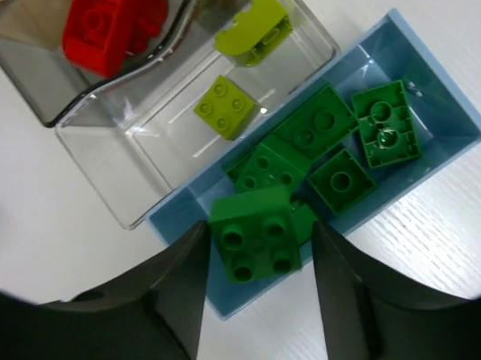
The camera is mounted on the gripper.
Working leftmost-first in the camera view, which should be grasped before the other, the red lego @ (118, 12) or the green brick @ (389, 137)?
The red lego
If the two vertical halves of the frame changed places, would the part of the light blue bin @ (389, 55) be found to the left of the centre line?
Yes
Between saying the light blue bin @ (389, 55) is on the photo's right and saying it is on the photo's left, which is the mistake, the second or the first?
The second
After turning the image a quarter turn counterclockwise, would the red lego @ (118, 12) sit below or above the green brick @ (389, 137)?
Below
